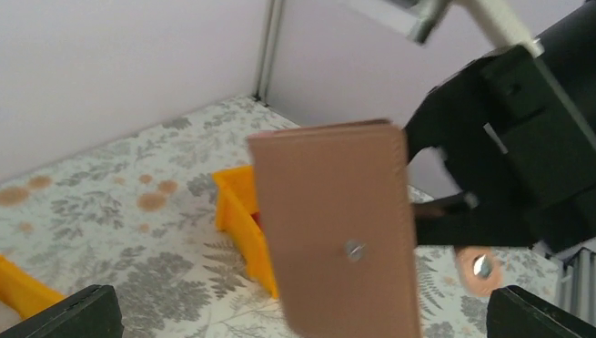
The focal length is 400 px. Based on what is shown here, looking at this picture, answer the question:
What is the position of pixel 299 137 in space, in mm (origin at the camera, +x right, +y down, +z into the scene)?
(1, -14, 176)

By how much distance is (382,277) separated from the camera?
6.68 inches

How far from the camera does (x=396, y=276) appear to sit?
166mm

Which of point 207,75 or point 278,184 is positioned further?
point 207,75

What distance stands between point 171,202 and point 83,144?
0.613 ft

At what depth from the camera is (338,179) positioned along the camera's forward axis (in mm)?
167

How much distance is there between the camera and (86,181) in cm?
57.8

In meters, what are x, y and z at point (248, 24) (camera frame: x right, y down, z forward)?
(-0.102, -0.301, 0.813)

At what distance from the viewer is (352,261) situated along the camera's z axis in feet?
0.576

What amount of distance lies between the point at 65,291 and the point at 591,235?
0.485 meters

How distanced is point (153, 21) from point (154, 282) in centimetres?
40.6

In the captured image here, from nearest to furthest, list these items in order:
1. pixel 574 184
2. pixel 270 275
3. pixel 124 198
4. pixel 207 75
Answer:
pixel 574 184
pixel 270 275
pixel 124 198
pixel 207 75

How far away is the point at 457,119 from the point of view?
13.9 centimetres

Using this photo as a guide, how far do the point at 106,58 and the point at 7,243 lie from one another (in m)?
0.288

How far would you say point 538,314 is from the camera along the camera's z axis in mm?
74

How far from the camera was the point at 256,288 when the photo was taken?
492mm

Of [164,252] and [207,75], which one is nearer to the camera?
[164,252]

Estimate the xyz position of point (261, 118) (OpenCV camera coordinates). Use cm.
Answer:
(-7.7, -10.6, 83.2)

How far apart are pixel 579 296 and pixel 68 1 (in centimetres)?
83.9

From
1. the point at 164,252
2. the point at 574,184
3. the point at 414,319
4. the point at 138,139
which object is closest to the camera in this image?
the point at 574,184

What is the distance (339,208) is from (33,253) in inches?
17.81

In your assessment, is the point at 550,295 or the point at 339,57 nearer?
the point at 550,295

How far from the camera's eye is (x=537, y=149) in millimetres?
117
